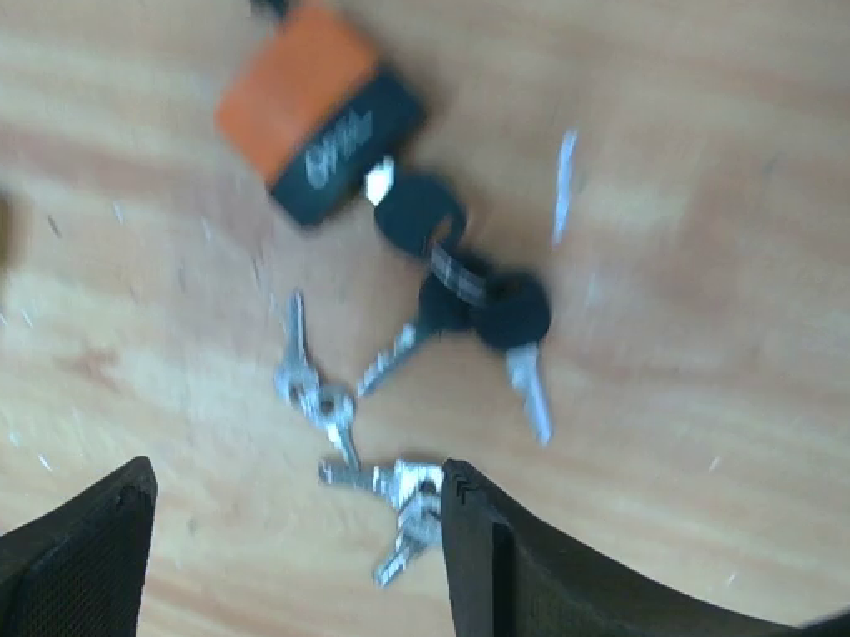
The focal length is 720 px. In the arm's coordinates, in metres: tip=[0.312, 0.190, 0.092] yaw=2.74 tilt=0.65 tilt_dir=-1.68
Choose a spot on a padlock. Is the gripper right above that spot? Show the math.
Padlock: pixel (318, 113)
Going straight down, the gripper lands at: (364, 386)
Offset right in the image ≈ -0.008 m
Offset up in the image ≈ 0.078 m
Image right, in the arm's axes = (cos(yaw), sin(yaw)) = (cos(2.74), sin(2.74)) = (-0.920, 0.391)
Image up, in the arm's axes = (-sin(yaw), cos(yaw)) = (-0.391, -0.920)
Move = offset right * image right + offset up * image up = -0.008 * (-0.920, 0.391) + 0.078 * (-0.391, -0.920) = (-0.023, -0.075) m
Target = tip + move = (0.312, 0.190) + (-0.023, -0.075) = (0.289, 0.115) m
Distance to move = sqrt((-0.023)^2 + (-0.075)^2) = 0.078 m
Lined up (within 0.02 m)? 0.078 >= 0.02, so no
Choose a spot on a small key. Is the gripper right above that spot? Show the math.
Small key: pixel (514, 318)
Going straight down, the gripper lands at: (364, 386)
Offset right in the image ≈ 0.044 m
Offset up in the image ≈ 0.025 m
Image right, in the arm's axes = (cos(yaw), sin(yaw)) = (cos(2.74), sin(2.74)) = (-0.920, 0.391)
Image up, in the arm's axes = (-sin(yaw), cos(yaw)) = (-0.391, -0.920)
Move = offset right * image right + offset up * image up = 0.044 * (-0.920, 0.391) + 0.025 * (-0.391, -0.920) = (-0.050, -0.006) m
Target = tip + move = (0.312, 0.190) + (-0.050, -0.006) = (0.262, 0.184) m
Distance to move = sqrt((-0.050)^2 + (-0.006)^2) = 0.050 m
Lined up (within 0.02 m)? 0.050 >= 0.02, so no
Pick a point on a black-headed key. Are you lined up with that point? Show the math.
Black-headed key: pixel (421, 215)
Going straight down, the gripper lands at: (364, 386)
Offset right in the image ≈ 0.018 m
Offset up in the image ≈ 0.053 m
Image right, in the arm's axes = (cos(yaw), sin(yaw)) = (cos(2.74), sin(2.74)) = (-0.920, 0.391)
Image up, in the arm's axes = (-sin(yaw), cos(yaw)) = (-0.391, -0.920)
Move = offset right * image right + offset up * image up = 0.018 * (-0.920, 0.391) + 0.053 * (-0.391, -0.920) = (-0.037, -0.042) m
Target = tip + move = (0.312, 0.190) + (-0.037, -0.042) = (0.275, 0.148) m
Distance to move = sqrt((-0.037)^2 + (-0.042)^2) = 0.056 m
Lined up (within 0.02 m)? 0.056 >= 0.02, so no
